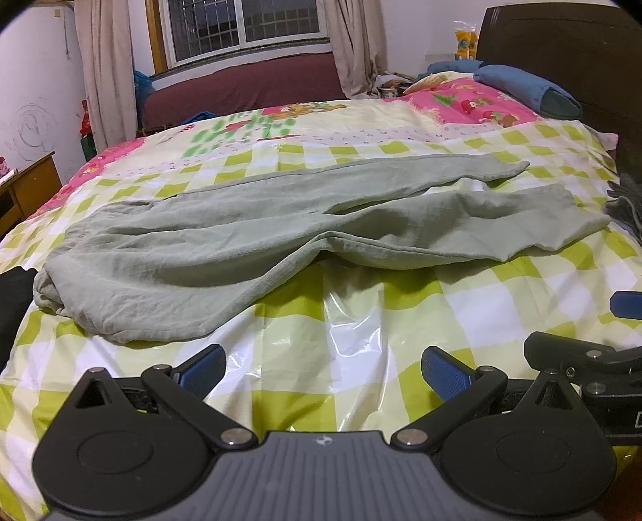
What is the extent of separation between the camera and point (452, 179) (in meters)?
0.387

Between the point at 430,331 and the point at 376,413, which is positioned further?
the point at 430,331

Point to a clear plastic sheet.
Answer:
(346, 320)

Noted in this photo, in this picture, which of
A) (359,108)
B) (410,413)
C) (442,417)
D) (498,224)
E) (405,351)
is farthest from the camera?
(359,108)

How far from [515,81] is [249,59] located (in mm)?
1983

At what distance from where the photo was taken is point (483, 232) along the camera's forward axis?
289 mm

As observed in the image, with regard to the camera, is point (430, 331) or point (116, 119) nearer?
point (430, 331)

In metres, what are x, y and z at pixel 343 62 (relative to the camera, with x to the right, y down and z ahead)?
(0.143, -1.562, 1.725)

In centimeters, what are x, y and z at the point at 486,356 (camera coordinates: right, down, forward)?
(11.0, 5.1, 17.7)

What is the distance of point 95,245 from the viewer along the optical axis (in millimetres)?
280

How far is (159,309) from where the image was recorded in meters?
0.198

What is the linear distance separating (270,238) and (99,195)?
49.3 centimetres

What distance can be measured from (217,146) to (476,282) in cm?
69.2

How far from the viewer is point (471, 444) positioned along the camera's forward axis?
5.3cm

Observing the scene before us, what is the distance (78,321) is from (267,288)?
159 mm

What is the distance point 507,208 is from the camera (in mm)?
314

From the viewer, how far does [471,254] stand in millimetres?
238

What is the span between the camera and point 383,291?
0.749ft
